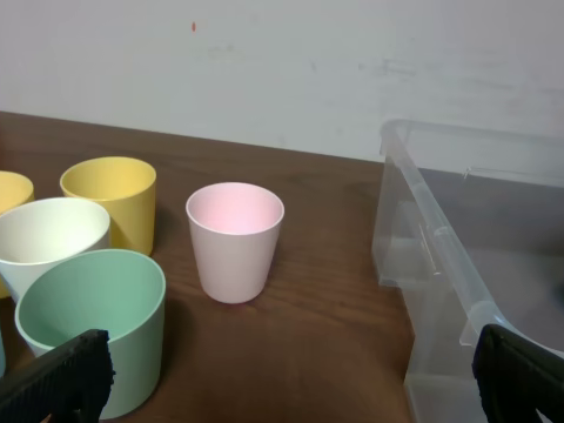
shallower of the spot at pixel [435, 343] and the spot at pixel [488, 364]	The spot at pixel [488, 364]
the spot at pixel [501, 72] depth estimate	518 mm
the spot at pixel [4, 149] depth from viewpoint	536 mm
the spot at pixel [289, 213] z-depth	463 mm
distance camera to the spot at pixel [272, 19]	526 mm
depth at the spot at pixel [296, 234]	427 mm
